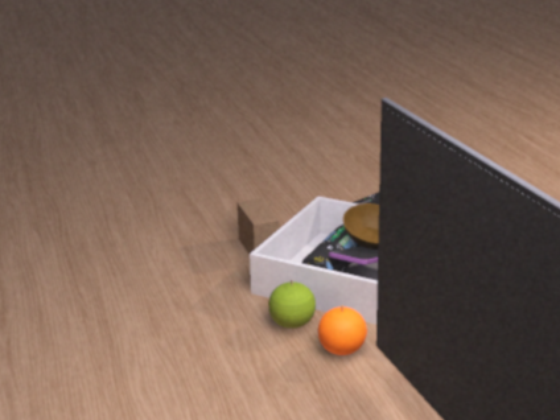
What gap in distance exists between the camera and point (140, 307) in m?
1.574

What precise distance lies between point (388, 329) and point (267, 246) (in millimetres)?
406

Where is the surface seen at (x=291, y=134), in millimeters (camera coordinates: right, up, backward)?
(28, 186, -2306)

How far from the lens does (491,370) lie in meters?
1.021

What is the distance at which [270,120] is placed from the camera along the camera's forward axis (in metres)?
2.396

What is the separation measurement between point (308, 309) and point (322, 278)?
0.234 feet

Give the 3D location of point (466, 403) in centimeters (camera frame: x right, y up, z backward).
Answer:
(21.6, -22.3, -108.8)

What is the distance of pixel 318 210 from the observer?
5.831ft

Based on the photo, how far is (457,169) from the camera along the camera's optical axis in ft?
3.320

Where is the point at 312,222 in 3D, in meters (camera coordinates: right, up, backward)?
(0.061, -0.023, -1.760)

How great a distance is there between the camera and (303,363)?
1412 millimetres

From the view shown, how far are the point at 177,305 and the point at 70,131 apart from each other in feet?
3.041

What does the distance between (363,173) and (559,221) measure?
1.215m

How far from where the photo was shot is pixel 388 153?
3.803ft

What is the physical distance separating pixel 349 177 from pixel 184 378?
791 millimetres

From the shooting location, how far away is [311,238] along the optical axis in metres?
1.768

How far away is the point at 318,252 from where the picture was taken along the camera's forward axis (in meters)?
1.591
